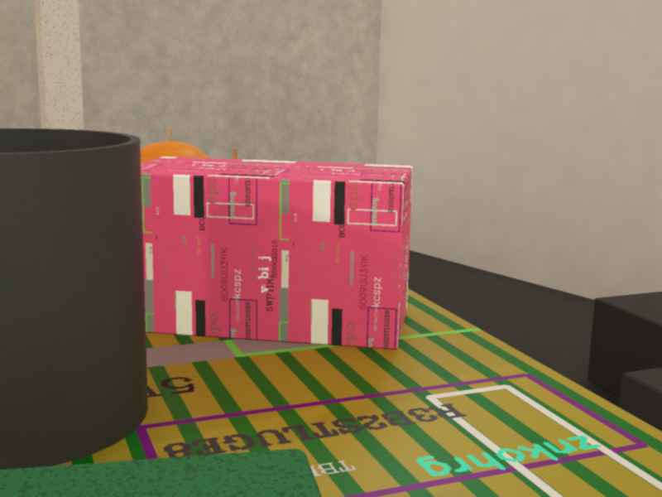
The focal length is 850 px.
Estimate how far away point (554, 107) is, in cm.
352.8
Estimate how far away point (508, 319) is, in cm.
319.9
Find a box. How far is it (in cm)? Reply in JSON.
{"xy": [276, 250], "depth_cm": 37.4}
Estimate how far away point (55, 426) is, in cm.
26.2
